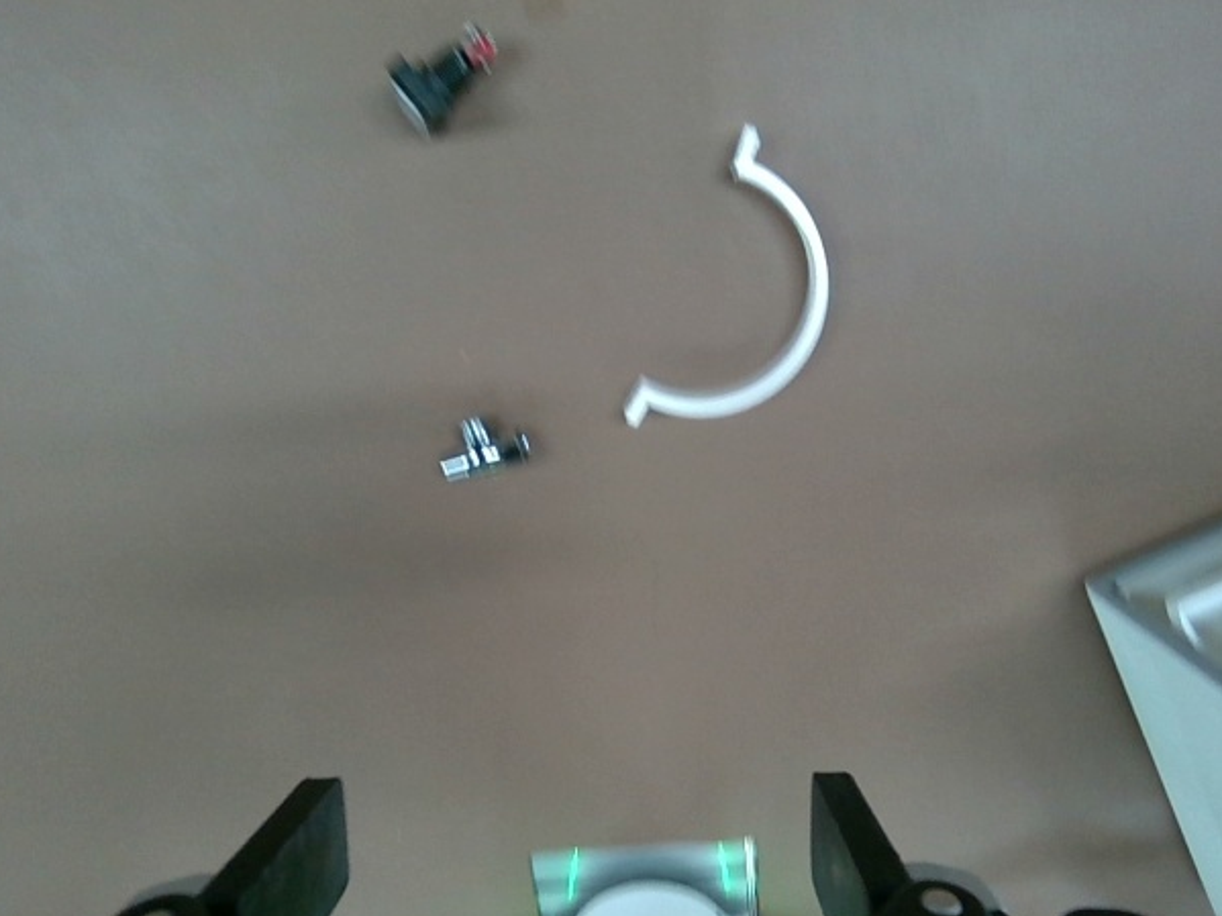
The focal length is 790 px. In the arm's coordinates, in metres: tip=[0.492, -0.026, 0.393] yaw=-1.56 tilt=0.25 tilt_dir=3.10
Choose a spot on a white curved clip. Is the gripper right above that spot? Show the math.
White curved clip: at (651, 394)
Spot straight below the gripper: (624, 392)
Error right in the image ≈ 0.019 m
Error up in the image ≈ 0.001 m
Image right, in the arm's axes = (cos(yaw), sin(yaw)) = (cos(-1.56), sin(-1.56)) = (0.011, -1.000)
Image up, in the arm's axes = (-sin(yaw), cos(yaw)) = (1.000, 0.011)
Move = error right · image right + error up · image up = 0.019 · (0.011, -1.000) + 0.001 · (1.000, 0.011) = (0.001, -0.019) m
Goal = tip + move = (0.492, -0.026) + (0.001, -0.019) = (0.493, -0.045) m
Length of the move = √(0.001² + (-0.019)²) = 0.019 m
Lined up (within 0.02 m)? 0.019 < 0.02, so yes
